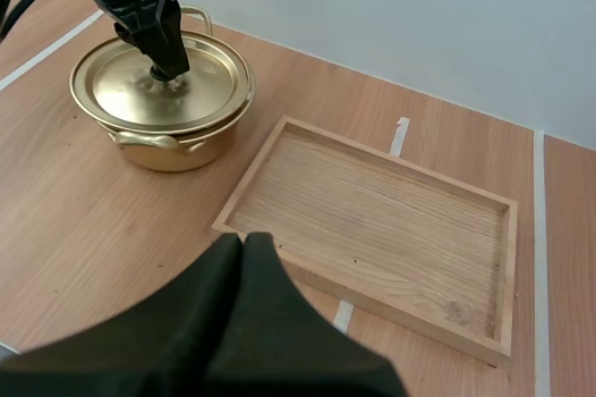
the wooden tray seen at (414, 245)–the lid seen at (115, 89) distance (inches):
12.5
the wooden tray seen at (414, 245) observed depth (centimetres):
40.9
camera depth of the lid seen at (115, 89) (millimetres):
416
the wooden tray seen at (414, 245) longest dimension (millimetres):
258
